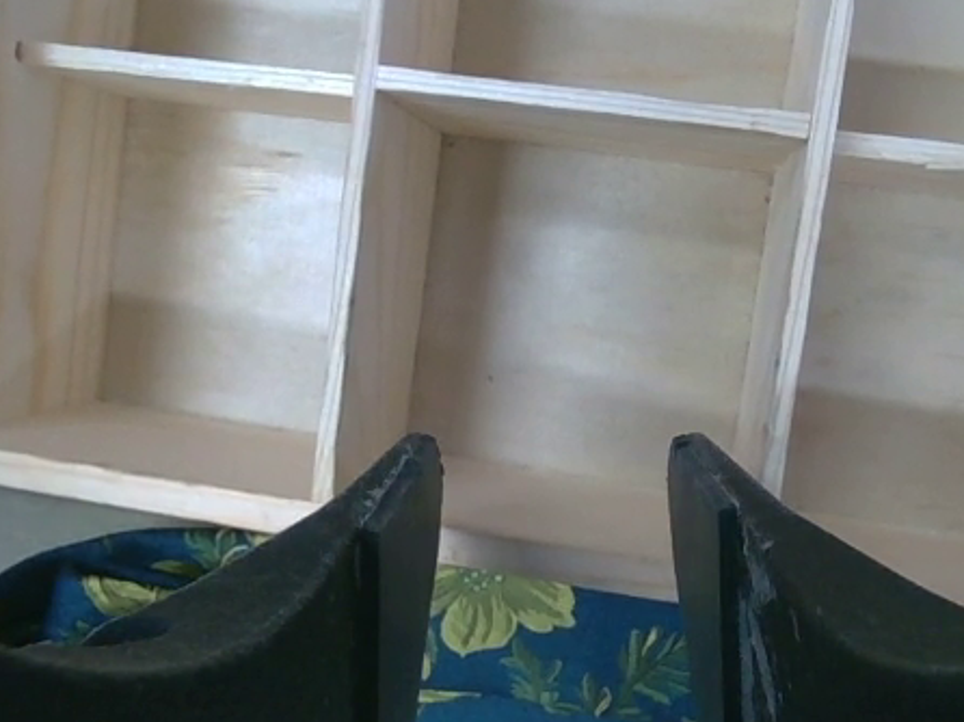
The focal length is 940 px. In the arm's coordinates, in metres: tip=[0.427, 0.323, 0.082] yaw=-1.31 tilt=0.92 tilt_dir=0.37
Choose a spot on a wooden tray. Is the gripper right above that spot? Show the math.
Wooden tray: pixel (210, 150)
Spot straight below the gripper: (590, 429)
Error right in the picture ~ -0.086 m
Error up in the picture ~ 0.062 m
Picture right, in the arm's axes = (cos(yaw), sin(yaw)) = (cos(-1.31), sin(-1.31)) = (0.258, -0.966)
Picture up, in the arm's axes = (-sin(yaw), cos(yaw)) = (0.966, 0.258)
Move = error right * picture right + error up * picture up = -0.086 * (0.258, -0.966) + 0.062 * (0.966, 0.258) = (0.038, 0.099) m
New position = tip + move = (0.427, 0.323) + (0.038, 0.099) = (0.465, 0.422) m
Distance to move = sqrt(0.038**2 + 0.099**2) = 0.106 m
Lined up (within 0.02 m)? 0.106 >= 0.02, so no
